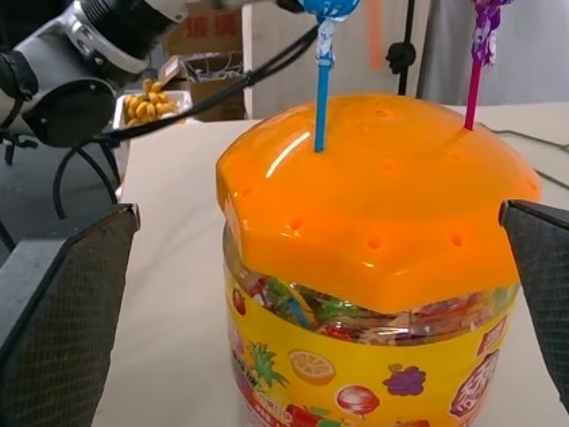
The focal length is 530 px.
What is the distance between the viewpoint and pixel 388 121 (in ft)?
0.75

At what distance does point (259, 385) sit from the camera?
10.17 inches

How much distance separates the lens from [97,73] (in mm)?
370

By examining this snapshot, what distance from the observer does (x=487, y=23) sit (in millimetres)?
206

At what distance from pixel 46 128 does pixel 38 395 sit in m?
0.34

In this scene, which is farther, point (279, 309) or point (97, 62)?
point (97, 62)

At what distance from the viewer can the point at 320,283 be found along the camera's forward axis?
0.20 m

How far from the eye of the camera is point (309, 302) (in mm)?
211

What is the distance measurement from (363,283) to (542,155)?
0.58 m

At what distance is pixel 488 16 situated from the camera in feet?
0.67

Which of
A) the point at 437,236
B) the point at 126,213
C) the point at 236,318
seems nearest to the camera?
the point at 126,213

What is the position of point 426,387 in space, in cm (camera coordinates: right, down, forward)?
(5.9, 7.2, 22.0)

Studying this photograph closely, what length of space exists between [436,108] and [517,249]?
0.17 meters

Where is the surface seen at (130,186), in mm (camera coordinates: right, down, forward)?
(-176, -31, 602)

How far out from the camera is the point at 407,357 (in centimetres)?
21.0

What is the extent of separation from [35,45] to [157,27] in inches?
3.20

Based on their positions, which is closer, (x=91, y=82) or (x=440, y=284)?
(x=440, y=284)

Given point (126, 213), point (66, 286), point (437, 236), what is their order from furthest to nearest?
point (437, 236), point (126, 213), point (66, 286)

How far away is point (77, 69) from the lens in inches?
14.13

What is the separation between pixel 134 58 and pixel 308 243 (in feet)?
0.80

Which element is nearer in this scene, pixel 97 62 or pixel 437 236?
pixel 437 236

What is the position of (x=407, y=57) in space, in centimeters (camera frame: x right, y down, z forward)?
(26.6, -34.0, 112.2)

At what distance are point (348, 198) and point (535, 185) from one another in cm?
8.3
